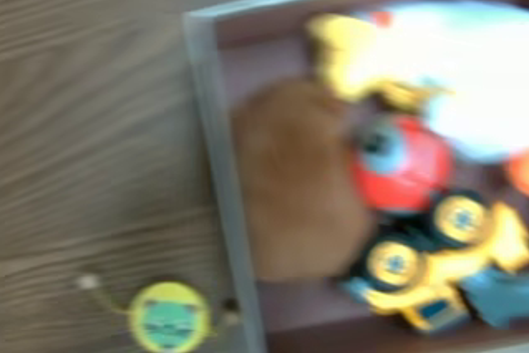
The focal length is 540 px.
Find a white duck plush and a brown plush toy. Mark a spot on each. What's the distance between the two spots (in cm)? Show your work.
White duck plush: at (461, 58), depth ≈ 27.8 cm
Brown plush toy: at (310, 221), depth ≈ 27.5 cm
Offset in the image plane ≈ 11.6 cm
Depth offset = 27.8 − 27.5 = 0.3 cm
Total distance = √(offset in the image plane² + depth offset²) = √(11.6² + 0.3²) = 11.6 cm
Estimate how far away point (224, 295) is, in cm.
36.8
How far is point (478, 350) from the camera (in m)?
0.283
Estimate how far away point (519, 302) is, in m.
0.297
